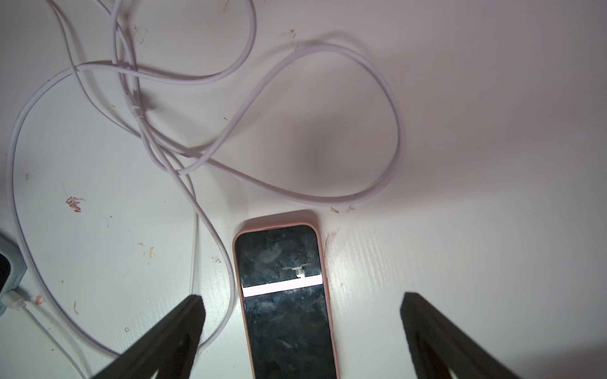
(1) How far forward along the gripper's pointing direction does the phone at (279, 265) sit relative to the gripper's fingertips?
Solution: 2.8 in
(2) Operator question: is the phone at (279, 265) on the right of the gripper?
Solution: no
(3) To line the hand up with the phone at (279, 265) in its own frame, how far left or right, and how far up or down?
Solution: 0.7 in to the left; 1.9 in down
